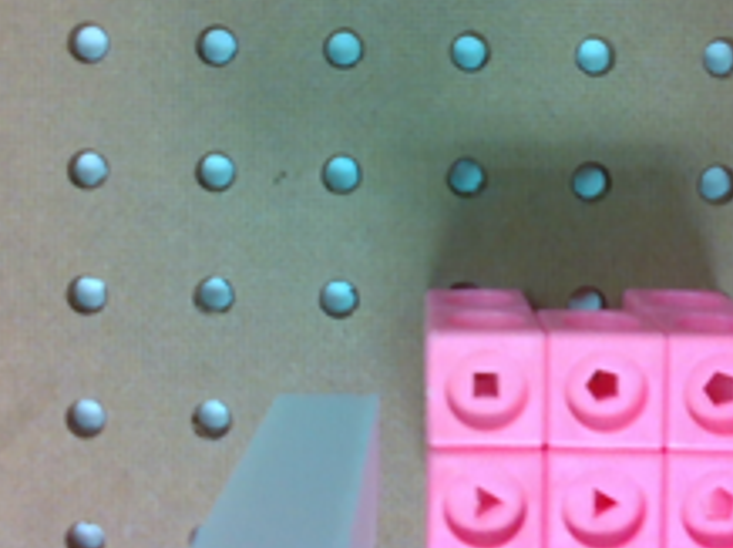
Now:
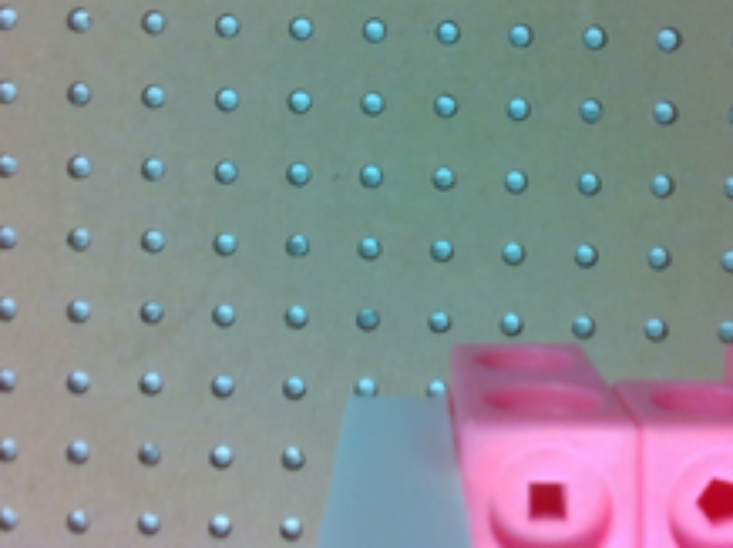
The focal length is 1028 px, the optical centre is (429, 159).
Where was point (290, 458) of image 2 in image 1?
out of view
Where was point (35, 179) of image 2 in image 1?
out of view
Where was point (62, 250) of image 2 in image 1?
out of view
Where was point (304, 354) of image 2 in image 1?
[228, 483]
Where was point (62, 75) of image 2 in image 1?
out of view
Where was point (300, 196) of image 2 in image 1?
[219, 210]
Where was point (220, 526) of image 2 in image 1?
out of view
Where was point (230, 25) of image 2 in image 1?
out of view
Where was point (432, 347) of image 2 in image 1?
hidden
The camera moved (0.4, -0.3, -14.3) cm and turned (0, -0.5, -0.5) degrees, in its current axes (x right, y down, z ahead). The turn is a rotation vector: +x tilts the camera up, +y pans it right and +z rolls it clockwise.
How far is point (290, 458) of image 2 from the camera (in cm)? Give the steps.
Same point in image 1: out of view, so can't triangulate
Depth ≈ 34.4 cm
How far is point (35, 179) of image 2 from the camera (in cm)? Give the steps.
Same point in image 1: out of view, so can't triangulate
Depth ≈ 33.9 cm
